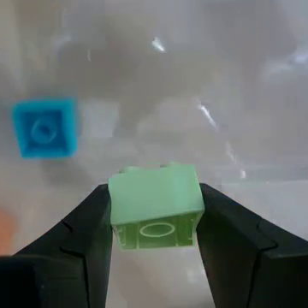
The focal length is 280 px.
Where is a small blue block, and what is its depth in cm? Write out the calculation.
Position in the image: (43, 128)
Edges: (15, 130), (76, 127)
Span in the image = √((76 − 15)² + (130 − 127)²) = 61 px
Real span ≈ 3.5 cm
Depth = focal length × real span / span in the image = 280 × 3.5 / 61 = 16.1 cm
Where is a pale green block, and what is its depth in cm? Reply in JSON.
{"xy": [156, 208], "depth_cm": 9.2}
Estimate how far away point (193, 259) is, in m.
0.242
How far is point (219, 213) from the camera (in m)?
0.079
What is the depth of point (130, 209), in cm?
9.3
